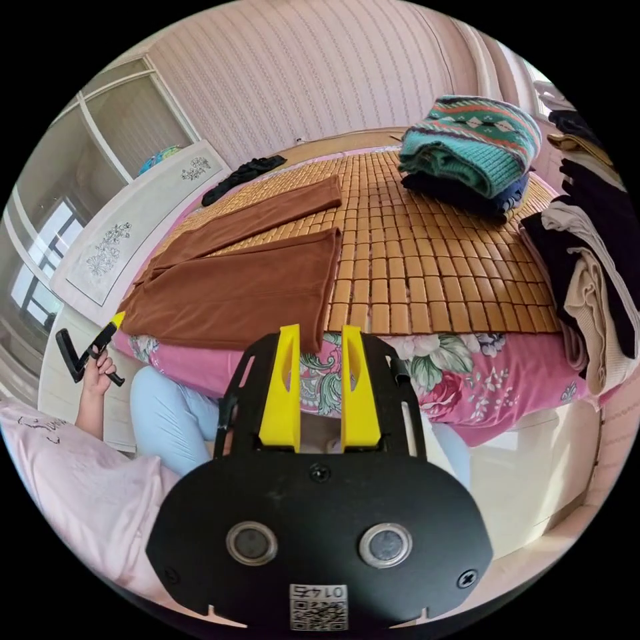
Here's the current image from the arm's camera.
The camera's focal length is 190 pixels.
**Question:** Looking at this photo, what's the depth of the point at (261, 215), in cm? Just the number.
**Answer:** 45.9

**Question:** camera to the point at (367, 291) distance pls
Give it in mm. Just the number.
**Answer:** 224

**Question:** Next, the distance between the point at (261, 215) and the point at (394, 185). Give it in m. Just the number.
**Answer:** 0.358

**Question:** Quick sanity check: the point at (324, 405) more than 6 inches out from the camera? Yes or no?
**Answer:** yes

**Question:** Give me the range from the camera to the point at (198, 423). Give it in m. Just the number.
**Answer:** 0.405

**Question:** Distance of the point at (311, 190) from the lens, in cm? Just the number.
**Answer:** 44.0

